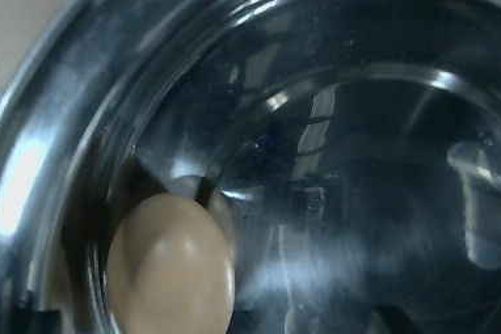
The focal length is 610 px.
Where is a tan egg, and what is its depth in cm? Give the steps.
Pixel: (168, 265)
Endpoints: (105, 283), (234, 283)
Size in pixels = 234 - 105 = 129 px
Physical size ≈ 4.2 cm
Distance from the camera = focal length * physical size / size in pixels = 610 * 4.2 / 129 = 19.9 cm
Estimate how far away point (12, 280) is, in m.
0.137
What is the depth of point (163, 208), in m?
0.193
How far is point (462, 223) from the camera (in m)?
0.225
